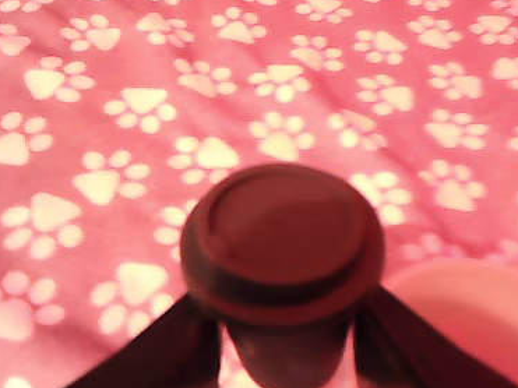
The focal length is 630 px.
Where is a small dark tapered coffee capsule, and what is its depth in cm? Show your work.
Location: (284, 243)
Endpoints: (222, 320), (371, 210)
Span in the image = sqrt((371 - 222)^2 + (320 - 210)^2) = 185 px
True span: about 3.1 cm
Depth = focal length * true span / span in the image = 630 * 3.1 / 185 = 10.6 cm
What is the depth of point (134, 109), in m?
0.317
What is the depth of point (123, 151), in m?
0.298
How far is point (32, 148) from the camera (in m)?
0.290
